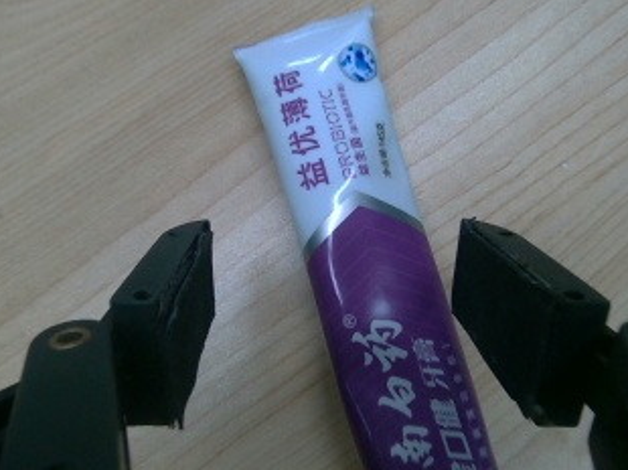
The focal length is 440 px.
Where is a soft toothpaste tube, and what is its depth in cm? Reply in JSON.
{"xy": [406, 383], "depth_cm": 10.9}
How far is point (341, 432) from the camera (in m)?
0.131
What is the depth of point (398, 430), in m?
0.107
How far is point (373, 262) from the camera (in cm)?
11.8
